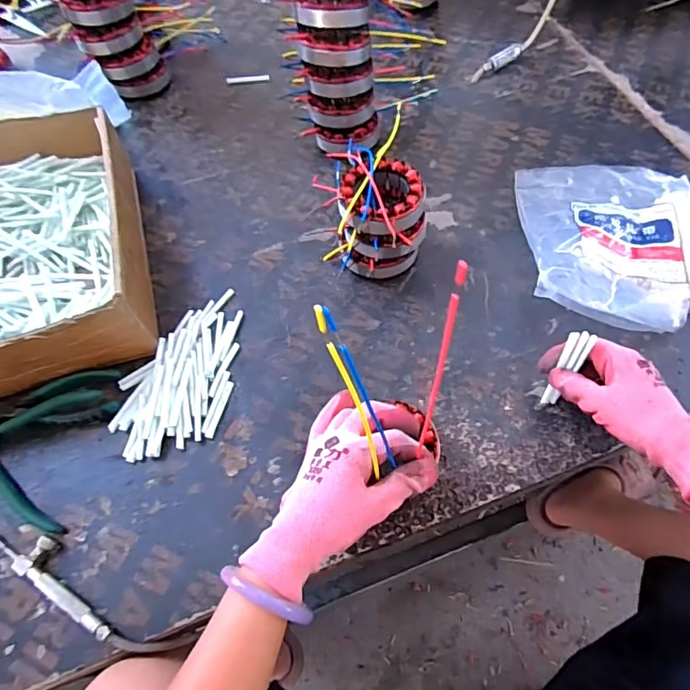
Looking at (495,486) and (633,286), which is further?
(633,286)

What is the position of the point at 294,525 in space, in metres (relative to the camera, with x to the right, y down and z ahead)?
(-0.033, 0.123, 0.331)

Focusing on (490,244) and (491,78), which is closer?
(490,244)

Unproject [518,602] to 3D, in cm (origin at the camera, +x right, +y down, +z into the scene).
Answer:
(31.8, 46.8, 83.9)

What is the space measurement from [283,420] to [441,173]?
379 mm

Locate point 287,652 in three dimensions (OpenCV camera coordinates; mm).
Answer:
(-80, 448, 698)

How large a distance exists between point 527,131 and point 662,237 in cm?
24.3

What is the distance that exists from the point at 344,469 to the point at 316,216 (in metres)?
0.370

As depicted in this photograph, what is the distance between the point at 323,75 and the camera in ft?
1.988

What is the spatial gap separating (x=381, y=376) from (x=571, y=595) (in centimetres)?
66.3

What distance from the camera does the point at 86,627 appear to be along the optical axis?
388mm

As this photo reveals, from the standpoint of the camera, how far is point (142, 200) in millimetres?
657

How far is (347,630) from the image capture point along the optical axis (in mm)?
864

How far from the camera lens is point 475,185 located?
2.015 ft

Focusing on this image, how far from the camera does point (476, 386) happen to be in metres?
0.469

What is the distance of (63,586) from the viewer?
1.345 feet

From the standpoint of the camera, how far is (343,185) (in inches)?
19.80

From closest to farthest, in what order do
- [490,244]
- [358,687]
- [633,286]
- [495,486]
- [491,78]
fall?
[495,486] → [633,286] → [490,244] → [491,78] → [358,687]

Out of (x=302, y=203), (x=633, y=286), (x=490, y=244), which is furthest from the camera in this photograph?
(x=302, y=203)

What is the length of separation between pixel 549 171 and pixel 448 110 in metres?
0.180

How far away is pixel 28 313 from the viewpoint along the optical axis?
1.783ft

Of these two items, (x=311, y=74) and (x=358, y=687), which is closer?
(x=311, y=74)

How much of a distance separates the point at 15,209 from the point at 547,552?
972mm
